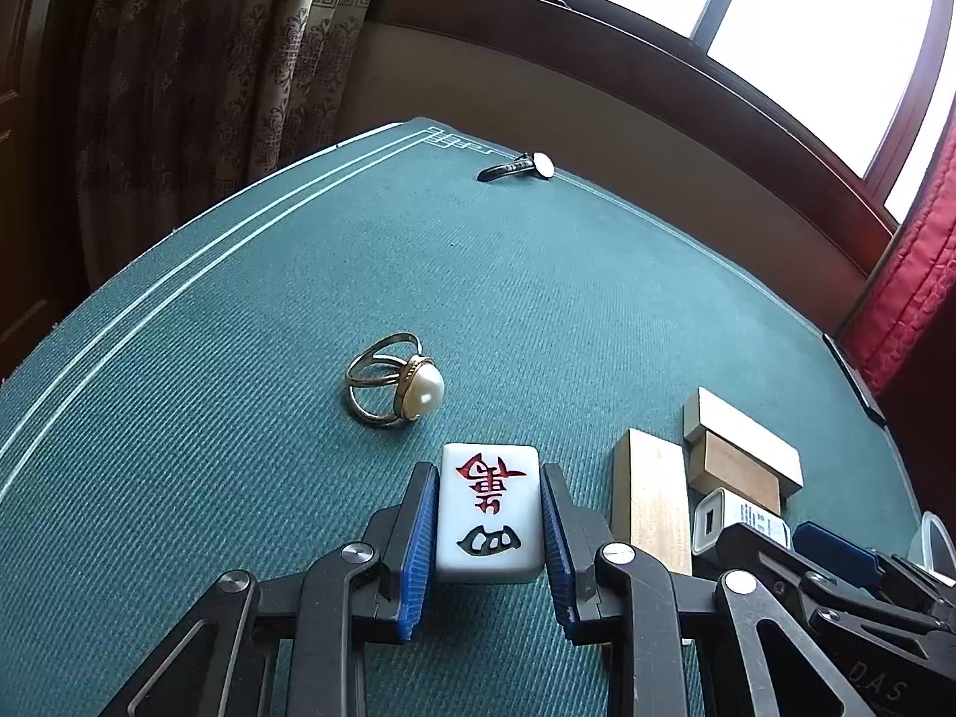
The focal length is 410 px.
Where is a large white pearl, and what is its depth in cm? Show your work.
Location: (425, 391)
Edge pixels: (413, 419), (436, 368)
Apparent size = √((436 − 413)² + (419 − 368)²) = 56 px
True size ≈ 2.0 cm
Distance = focal length × true size / apparent size = 410 × 2.0 / 56 = 14.6 cm
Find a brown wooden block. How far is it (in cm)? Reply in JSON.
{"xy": [649, 500], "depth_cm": 14.3}
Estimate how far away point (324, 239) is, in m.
0.215
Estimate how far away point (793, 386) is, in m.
0.300
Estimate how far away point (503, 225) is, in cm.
29.6
